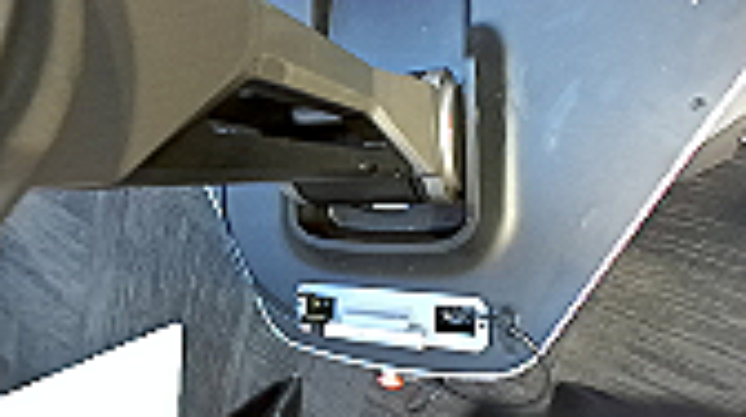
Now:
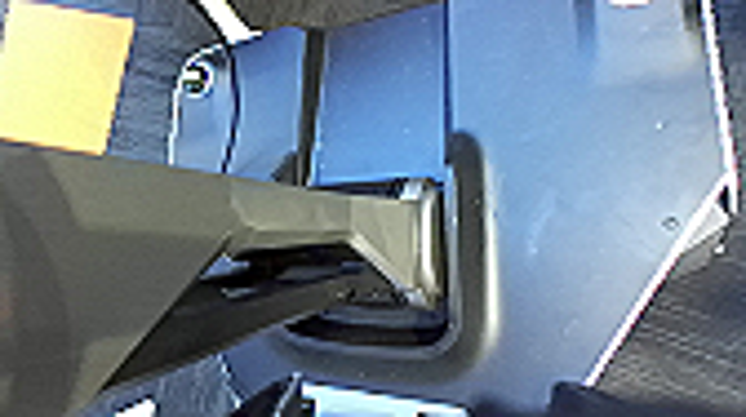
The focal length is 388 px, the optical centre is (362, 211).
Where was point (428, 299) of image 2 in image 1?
[446, 190]
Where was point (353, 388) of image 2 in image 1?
[371, 286]
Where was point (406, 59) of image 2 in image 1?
out of view
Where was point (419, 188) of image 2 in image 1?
[437, 78]
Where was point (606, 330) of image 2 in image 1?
[623, 216]
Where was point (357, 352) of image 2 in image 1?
[376, 249]
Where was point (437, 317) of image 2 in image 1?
[454, 218]
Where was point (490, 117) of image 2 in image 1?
[513, 6]
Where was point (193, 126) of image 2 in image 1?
hidden
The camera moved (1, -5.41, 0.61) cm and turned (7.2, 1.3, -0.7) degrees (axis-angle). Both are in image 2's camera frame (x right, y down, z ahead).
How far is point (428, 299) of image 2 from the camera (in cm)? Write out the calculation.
Match in image 1: (446, 190)
Lens distortion: small
Corrected for the turn = (446, 190) rotated by (-7.2, -1.3, 0.7) degrees = (437, 240)
Shift in y = 240 - 299 = -59 px
Pixels from centre = 240 - 211 = 29 px
Depth = (focal length · move down - pixels from centre · move ahead) / shift = (388 · (-5.41) - 29 · 0.61) / (-59) = (-2099.08 - 17.69) / (-59) = -2116.77 / (-59) = 35.9 cm
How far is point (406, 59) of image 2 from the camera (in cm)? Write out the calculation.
Match in image 1: out of view, so can't triangulate
Depth ≈ 48.4 cm
